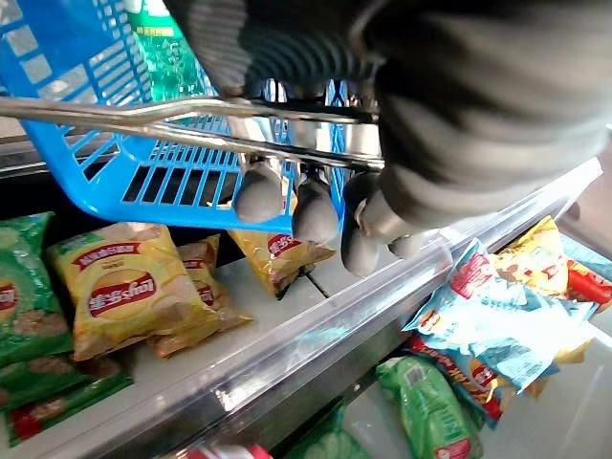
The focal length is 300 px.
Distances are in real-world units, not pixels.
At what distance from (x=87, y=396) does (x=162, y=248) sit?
0.738 feet

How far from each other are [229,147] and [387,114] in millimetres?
71

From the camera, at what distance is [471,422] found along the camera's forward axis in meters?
0.47

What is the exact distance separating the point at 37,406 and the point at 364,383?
18.27 inches

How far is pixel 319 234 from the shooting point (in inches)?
4.61

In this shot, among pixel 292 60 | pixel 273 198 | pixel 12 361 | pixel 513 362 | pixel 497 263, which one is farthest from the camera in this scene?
pixel 497 263

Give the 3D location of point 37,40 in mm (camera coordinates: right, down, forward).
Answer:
(-174, -130, 185)

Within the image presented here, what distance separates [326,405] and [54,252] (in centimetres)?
42.5

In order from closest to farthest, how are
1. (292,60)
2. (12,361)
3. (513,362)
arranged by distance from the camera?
(292,60) < (12,361) < (513,362)

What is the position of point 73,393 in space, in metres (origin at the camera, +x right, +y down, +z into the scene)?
(-0.326, 0.200, 0.406)

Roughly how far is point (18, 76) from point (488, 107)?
25.5cm

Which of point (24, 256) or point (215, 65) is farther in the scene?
point (24, 256)

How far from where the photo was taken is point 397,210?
0.08m

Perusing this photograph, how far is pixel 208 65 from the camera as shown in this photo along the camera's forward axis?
0.08 metres

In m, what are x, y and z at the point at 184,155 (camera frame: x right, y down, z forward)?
(-0.129, -0.091, 0.299)

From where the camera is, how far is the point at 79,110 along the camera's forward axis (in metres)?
0.10

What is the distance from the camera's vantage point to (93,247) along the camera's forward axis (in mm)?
421

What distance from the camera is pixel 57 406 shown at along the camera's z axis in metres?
0.40

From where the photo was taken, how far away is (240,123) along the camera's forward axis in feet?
0.36

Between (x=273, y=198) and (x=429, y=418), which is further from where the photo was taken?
(x=429, y=418)

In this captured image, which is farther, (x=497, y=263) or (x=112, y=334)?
(x=497, y=263)

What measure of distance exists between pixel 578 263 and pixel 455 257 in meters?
0.45

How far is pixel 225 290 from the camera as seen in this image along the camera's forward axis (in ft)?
1.81
